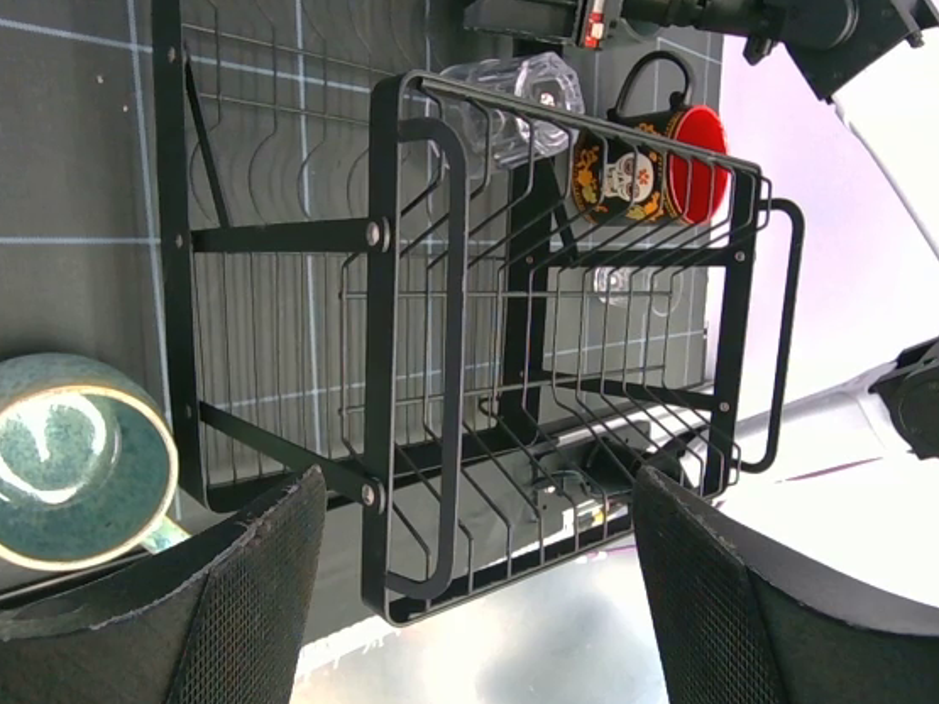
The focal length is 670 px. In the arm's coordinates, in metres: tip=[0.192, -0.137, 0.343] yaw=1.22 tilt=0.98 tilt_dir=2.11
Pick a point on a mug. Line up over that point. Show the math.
Mug: pixel (63, 457)
Where the gripper would land: (91, 350)
Offset right in the picture ~ -0.024 m
Offset up in the picture ~ -0.058 m
Picture right, in the arm's axes = (cos(yaw), sin(yaw)) = (cos(1.22), sin(1.22)) = (0.344, 0.939)
Picture up, in the arm's axes = (-sin(yaw), cos(yaw)) = (-0.939, 0.344)
Move = offset right * picture right + offset up * picture up = -0.024 * (0.344, 0.939) + (-0.058) * (-0.939, 0.344) = (0.046, -0.042) m
New position = tip + move = (0.192, -0.137) + (0.046, -0.042) = (0.238, -0.179) m
Distance to move = sqrt(0.046**2 + (-0.042)**2) = 0.062 m
Lined up to begin with (within 0.02 m)? 0.062 >= 0.02, so no
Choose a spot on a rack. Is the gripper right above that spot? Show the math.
Rack: pixel (315, 337)
Where the gripper would land: (91, 350)
Offset right in the picture ~ 0.146 m
Offset up in the picture ~ -0.002 m
Picture right, in the arm's axes = (cos(yaw), sin(yaw)) = (cos(1.22), sin(1.22)) = (0.344, 0.939)
Picture up, in the arm's axes = (-sin(yaw), cos(yaw)) = (-0.939, 0.344)
Move = offset right * picture right + offset up * picture up = 0.146 * (0.344, 0.939) + (-0.002) * (-0.939, 0.344) = (0.052, 0.136) m
New position = tip + move = (0.192, -0.137) + (0.052, 0.136) = (0.244, -0.001) m
Distance to move = sqrt(0.052**2 + 0.136**2) = 0.146 m
Lined up (within 0.02 m)? 0.146 >= 0.02, so no
